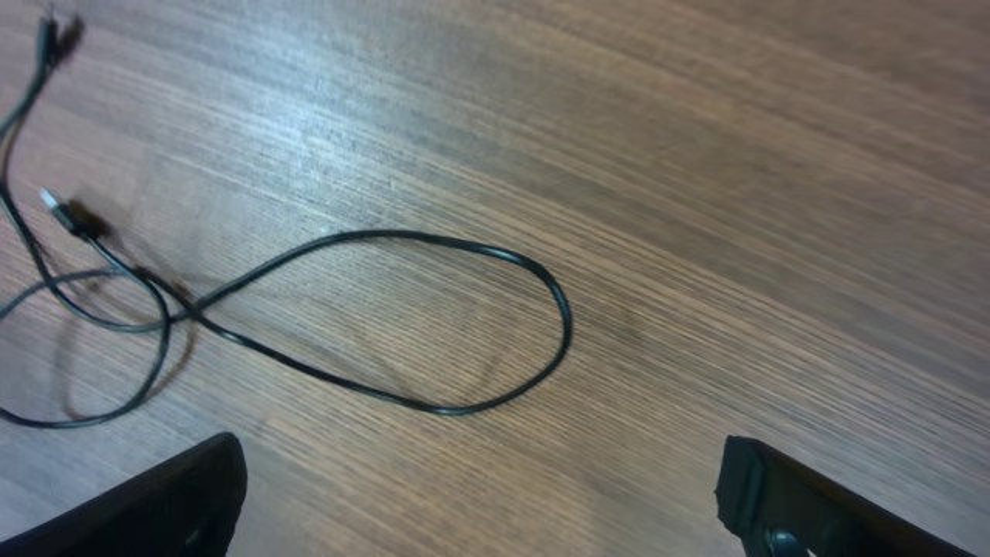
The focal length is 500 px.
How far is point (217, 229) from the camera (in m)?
0.230
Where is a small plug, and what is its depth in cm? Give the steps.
Location: (84, 225)
Edge pixels: (40, 192), (98, 236)
Apparent size = √((98 − 40)² + (236 − 192)²) = 73 px
Actual size ≈ 3.6 cm
Depth = focal length × actual size ÷ apparent size = 500 × 3.6 ÷ 73 = 24.7 cm
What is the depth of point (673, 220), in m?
0.200
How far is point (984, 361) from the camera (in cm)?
18.4
